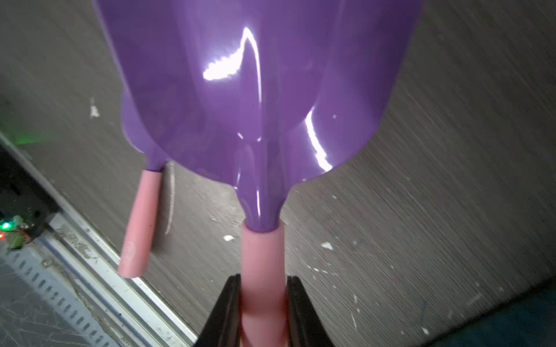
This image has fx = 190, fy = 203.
Along the approach axis only, how far from the fingertips to the purple-bladed small shovel at (x=137, y=240)?
The purple-bladed small shovel at (x=137, y=240): 8.2 cm.

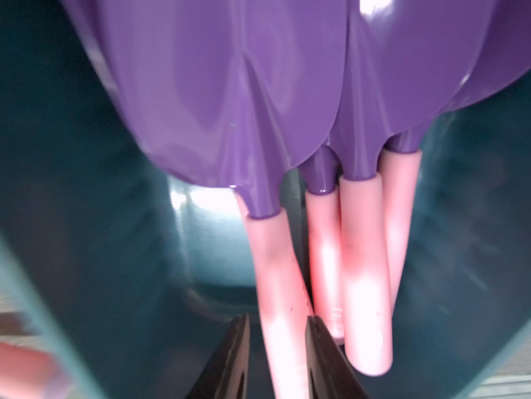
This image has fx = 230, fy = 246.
Along the approach axis only, how far from the fingertips to the purple shovel at (x=224, y=64)?
The purple shovel at (x=224, y=64): 1.2 cm.

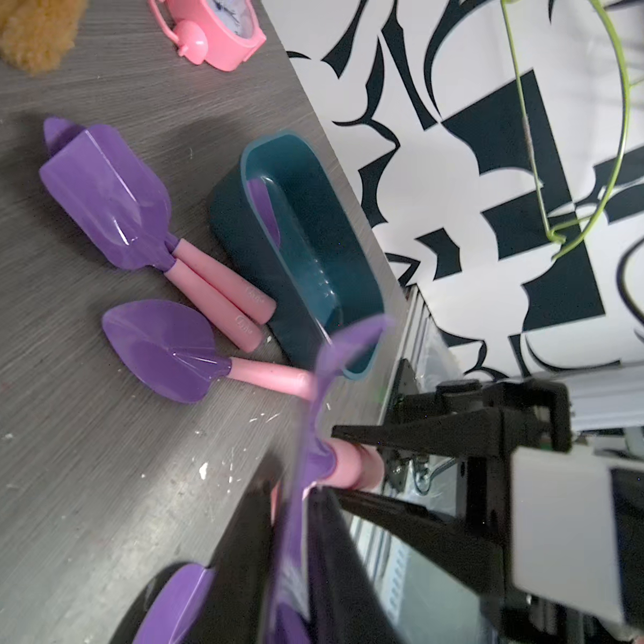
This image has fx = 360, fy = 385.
Along the approach axis only, how far from the fingertips to the pink shovel handle at (x=237, y=289)?
The pink shovel handle at (x=237, y=289): 23.0 cm.

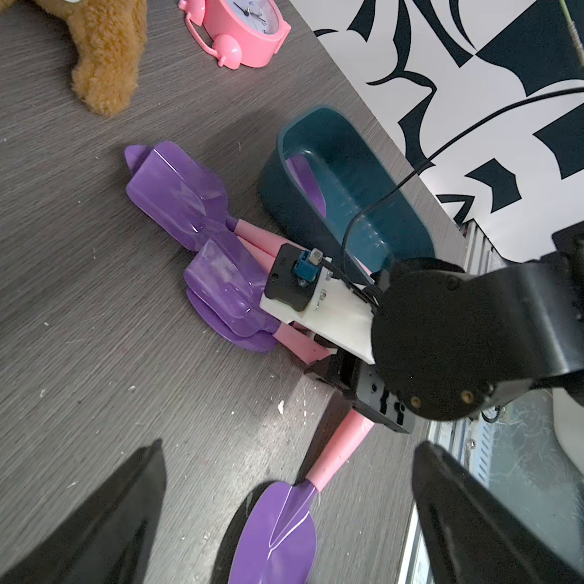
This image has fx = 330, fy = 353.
Along the approach axis only, how far from the fingertips to the pink shovel handle at (x=328, y=467)?
The pink shovel handle at (x=328, y=467): 12.6 cm.

